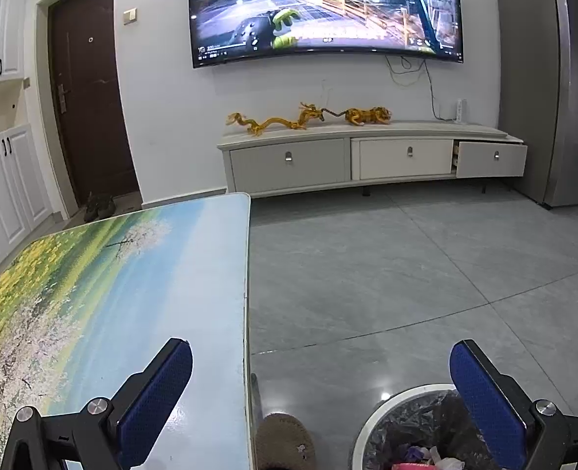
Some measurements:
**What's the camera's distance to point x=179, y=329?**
roughly 0.27 m

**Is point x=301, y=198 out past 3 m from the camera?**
no

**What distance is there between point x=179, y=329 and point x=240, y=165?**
roughly 1.23 m

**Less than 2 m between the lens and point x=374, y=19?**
yes

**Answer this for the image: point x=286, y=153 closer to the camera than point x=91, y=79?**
yes

